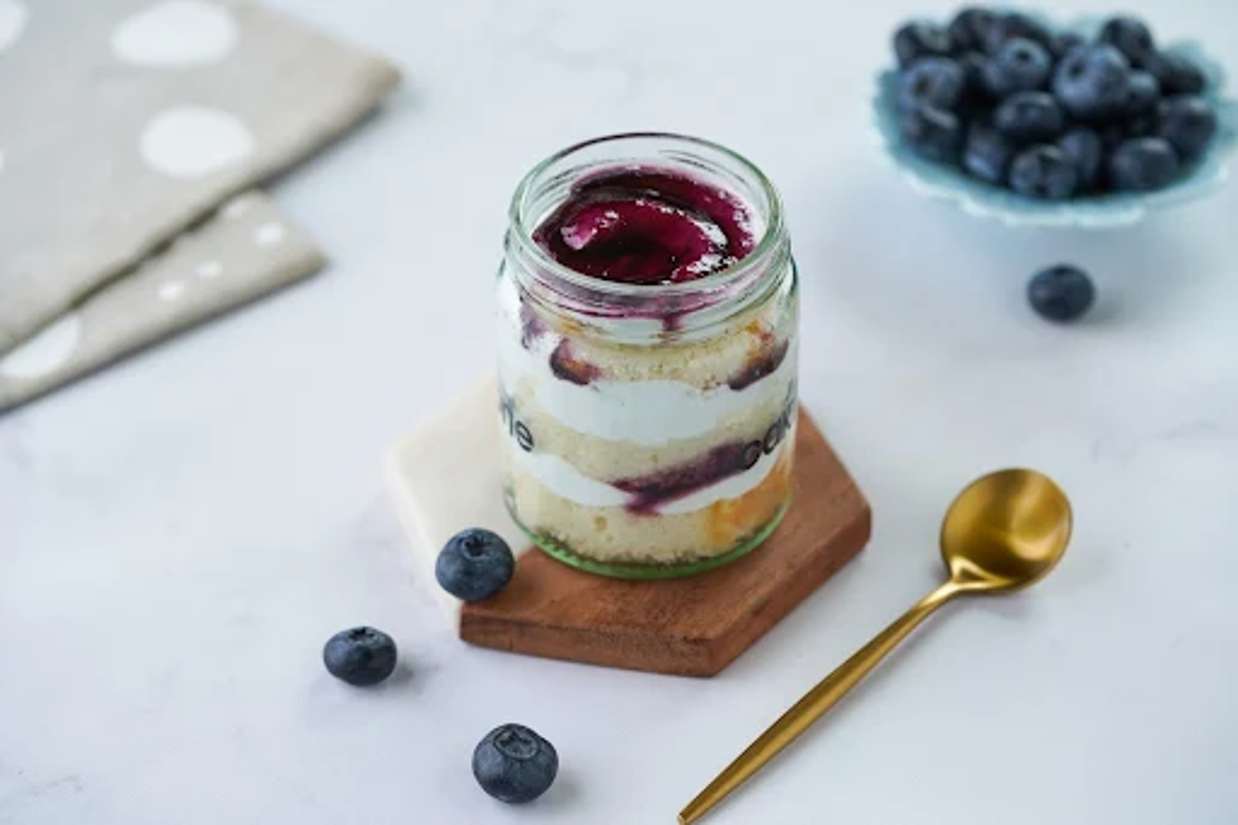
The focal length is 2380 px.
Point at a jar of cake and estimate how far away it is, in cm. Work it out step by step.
Pixel: (649, 356)
Opposite edges: (644, 134), (649, 574)
Size in the image = √((649 - 644)² + (574 - 134)²) = 440 px
True size ≈ 9.2 cm
Depth = focal length × true size / size in the image = 2380 × 9.2 / 440 = 49.8 cm
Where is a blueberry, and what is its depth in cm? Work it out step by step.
Pixel: (516, 765)
Opposite edges: (475, 756), (557, 772)
Size in the image = √((557 - 475)² + (772 - 756)²) = 84 px
True size ≈ 1.7 cm
Depth = focal length × true size / size in the image = 2380 × 1.7 / 84 = 48.2 cm
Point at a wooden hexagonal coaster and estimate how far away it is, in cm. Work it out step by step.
Pixel: (683, 603)
Opposite edges: (470, 642), (871, 521)
Size in the image = √((871 - 470)² + (642 - 521)²) = 419 px
True size ≈ 9.1 cm
Depth = focal length × true size / size in the image = 2380 × 9.1 / 419 = 51.7 cm
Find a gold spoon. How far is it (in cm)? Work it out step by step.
Pixel: (975, 557)
Opposite edges: (680, 823), (1057, 489)
Size in the image = √((1057 - 680)² + (823 - 489)²) = 504 px
True size ≈ 11.2 cm
Depth = focal length × true size / size in the image = 2380 × 11.2 / 504 = 52.9 cm
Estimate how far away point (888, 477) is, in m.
0.558
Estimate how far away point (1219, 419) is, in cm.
57.3
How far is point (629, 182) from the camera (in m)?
0.517
